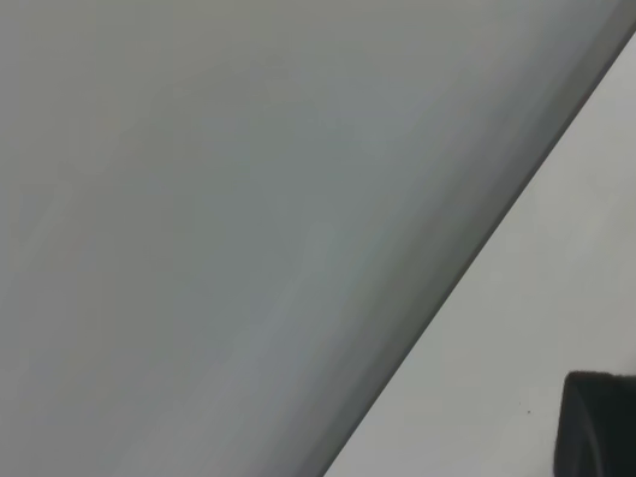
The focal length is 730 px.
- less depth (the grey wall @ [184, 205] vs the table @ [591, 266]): The grey wall
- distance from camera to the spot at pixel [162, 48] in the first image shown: 50 centimetres
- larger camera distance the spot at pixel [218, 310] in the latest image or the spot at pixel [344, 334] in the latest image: The spot at pixel [344, 334] in the latest image
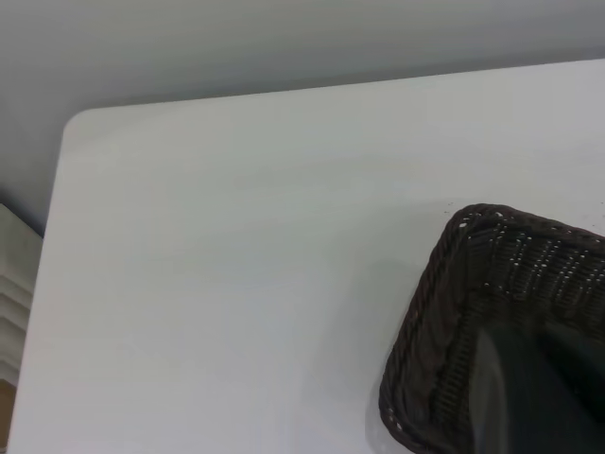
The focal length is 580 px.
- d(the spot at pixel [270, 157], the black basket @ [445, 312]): 25 centimetres
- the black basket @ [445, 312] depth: 49 centimetres
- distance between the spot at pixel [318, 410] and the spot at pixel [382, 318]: 10 centimetres
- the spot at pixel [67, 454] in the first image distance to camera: 56 centimetres
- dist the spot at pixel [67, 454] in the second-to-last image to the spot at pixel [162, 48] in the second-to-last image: 31 centimetres
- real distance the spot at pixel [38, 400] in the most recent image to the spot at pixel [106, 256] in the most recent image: 14 centimetres
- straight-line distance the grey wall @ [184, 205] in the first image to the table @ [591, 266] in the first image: 35 centimetres
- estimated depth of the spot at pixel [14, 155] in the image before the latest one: 47 centimetres
